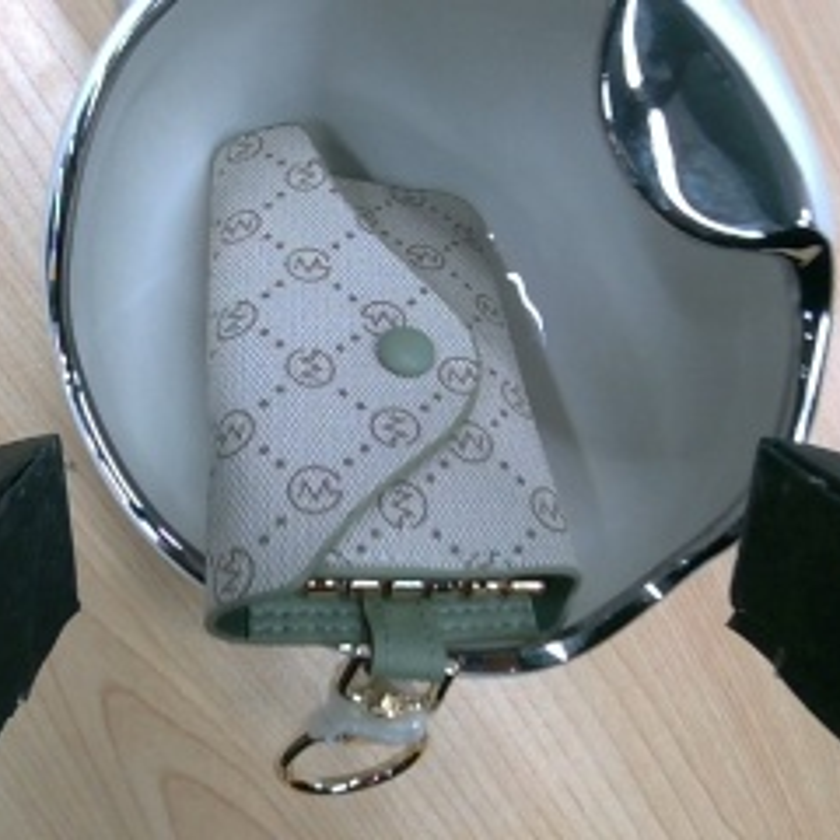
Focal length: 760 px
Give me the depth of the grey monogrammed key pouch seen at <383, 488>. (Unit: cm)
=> around 12.2cm
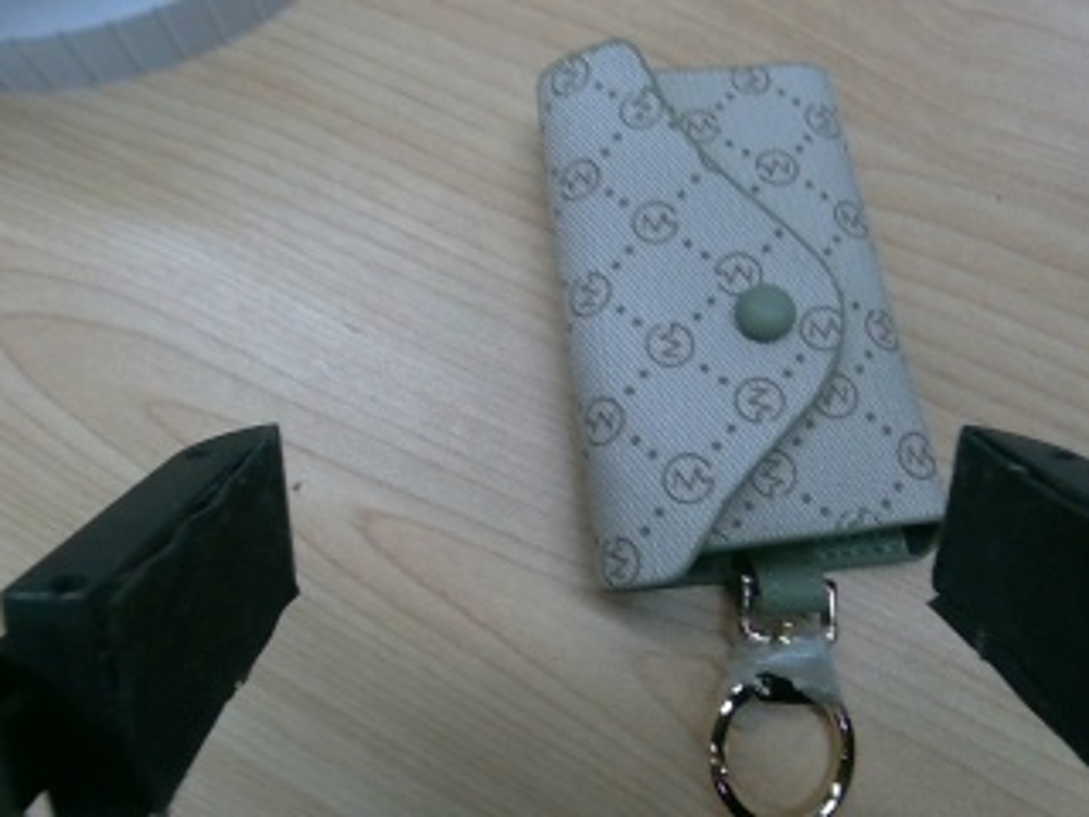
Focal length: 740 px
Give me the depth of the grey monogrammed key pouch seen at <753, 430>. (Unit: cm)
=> around 12.4cm
